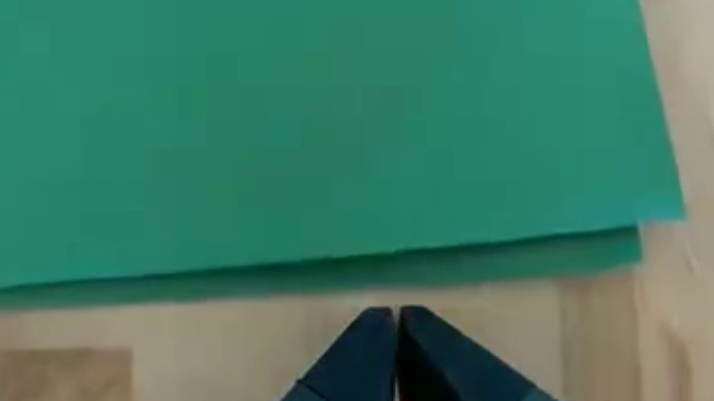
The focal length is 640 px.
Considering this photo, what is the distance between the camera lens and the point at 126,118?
0.111 meters

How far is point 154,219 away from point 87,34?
0.036 meters

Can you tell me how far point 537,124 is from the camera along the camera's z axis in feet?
0.369

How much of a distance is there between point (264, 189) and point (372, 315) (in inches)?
1.14

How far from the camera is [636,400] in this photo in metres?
0.106

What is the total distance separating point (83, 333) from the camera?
10.5 cm

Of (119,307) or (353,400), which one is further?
(119,307)

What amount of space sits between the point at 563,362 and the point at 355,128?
2.09 inches

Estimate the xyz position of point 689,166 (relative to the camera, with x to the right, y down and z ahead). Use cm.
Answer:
(5.8, -0.6, 11.3)

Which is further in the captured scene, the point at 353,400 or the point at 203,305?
the point at 203,305

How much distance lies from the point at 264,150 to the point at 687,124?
0.244 feet

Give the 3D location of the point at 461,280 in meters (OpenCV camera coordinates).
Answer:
(0.018, 0.014, 0.108)

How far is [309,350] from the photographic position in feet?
0.347

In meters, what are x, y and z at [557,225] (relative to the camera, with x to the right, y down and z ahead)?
(0.034, 0.004, 0.109)

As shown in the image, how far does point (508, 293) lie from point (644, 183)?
0.031m

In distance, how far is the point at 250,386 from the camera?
0.105 meters

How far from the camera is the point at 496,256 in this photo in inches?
4.30

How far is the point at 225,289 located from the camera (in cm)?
10.7

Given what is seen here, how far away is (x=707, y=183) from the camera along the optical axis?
11.2 cm

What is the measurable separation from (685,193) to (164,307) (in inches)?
3.61

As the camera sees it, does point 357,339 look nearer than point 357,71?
Yes
